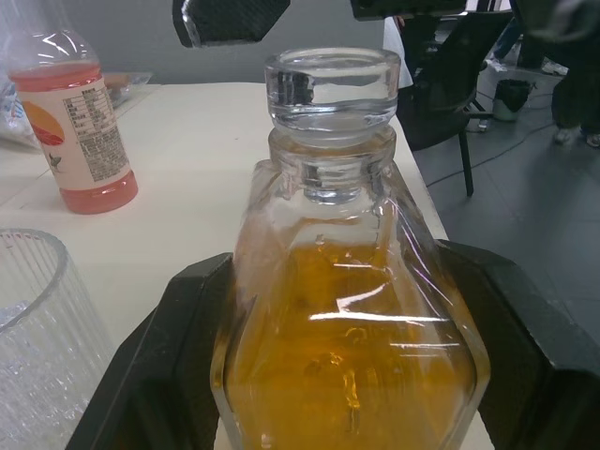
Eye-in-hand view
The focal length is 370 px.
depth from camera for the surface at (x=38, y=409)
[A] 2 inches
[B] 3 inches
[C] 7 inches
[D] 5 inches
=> D
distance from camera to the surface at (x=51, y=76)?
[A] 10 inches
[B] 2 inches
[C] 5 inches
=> A
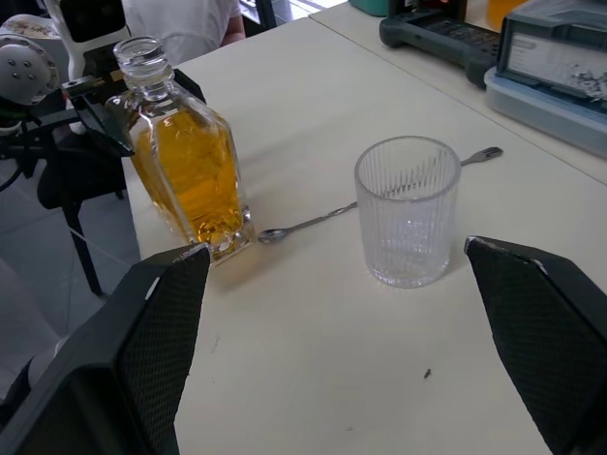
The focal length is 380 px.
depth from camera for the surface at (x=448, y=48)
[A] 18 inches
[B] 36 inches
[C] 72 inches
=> A
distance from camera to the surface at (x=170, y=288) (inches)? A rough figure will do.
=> 3 inches
